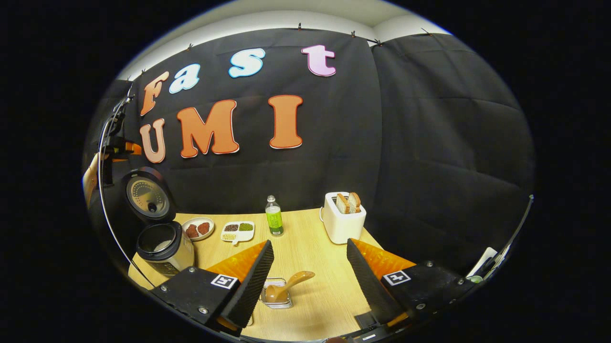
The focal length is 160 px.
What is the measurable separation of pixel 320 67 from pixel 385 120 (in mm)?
537

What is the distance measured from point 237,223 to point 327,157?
626 mm

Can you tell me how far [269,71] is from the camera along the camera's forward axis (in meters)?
0.615

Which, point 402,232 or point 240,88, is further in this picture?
point 402,232

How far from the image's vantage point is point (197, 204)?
2.591 ft

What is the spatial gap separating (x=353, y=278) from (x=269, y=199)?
0.450 metres

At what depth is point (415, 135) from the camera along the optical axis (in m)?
0.629

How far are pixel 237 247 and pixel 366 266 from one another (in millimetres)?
622

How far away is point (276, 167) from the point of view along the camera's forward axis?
0.794 metres

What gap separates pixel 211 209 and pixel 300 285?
756 mm

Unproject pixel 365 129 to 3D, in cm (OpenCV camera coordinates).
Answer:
(35.2, -31.1, 82.5)

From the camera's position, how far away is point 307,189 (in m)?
0.864

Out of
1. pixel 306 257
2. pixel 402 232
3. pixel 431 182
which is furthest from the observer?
pixel 402 232

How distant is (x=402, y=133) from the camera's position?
70.8 centimetres

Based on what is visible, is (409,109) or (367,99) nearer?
(409,109)

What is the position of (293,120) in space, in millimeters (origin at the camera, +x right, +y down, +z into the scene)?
(-67, -313, 726)

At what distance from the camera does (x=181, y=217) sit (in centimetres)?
73.1

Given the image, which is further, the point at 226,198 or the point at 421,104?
the point at 226,198

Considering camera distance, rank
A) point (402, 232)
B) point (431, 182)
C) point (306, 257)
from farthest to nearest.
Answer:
point (402, 232) → point (431, 182) → point (306, 257)

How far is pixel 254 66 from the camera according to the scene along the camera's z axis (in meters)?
0.587

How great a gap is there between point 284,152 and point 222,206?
1.742 ft

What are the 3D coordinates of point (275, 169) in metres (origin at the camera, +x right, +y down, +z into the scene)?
(-0.164, -0.036, 0.797)

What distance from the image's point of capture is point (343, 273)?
15.18 inches
